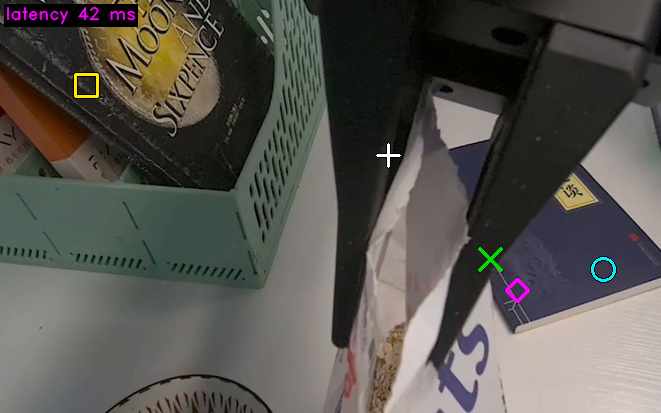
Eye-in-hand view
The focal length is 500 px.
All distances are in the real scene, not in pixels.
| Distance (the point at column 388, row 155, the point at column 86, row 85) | 9.4 in |
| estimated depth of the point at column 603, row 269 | 13.5 in |
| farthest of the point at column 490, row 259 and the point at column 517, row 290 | the point at column 517, row 290 |
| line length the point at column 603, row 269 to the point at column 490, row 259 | 11.3 in |
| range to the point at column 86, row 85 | 11.5 in |
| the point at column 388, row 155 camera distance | 4.5 in |
